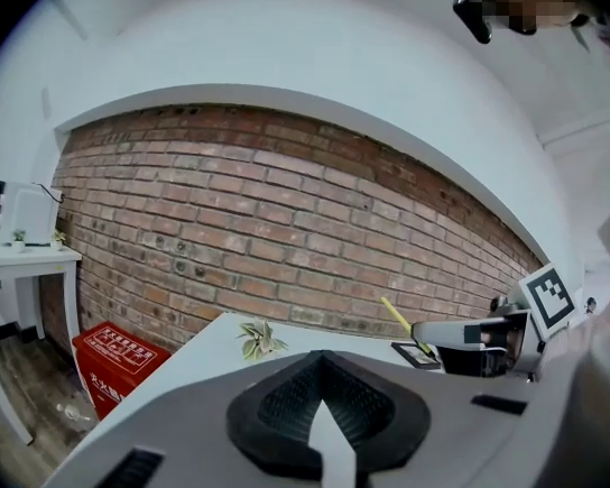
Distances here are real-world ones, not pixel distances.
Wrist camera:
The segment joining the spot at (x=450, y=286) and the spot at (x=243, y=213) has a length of 846 millimetres.
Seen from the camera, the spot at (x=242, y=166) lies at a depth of 529 millimetres.
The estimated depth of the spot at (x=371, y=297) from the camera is 525 millimetres.
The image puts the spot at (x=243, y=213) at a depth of 518 millimetres.
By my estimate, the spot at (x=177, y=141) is 519 millimetres from the camera.
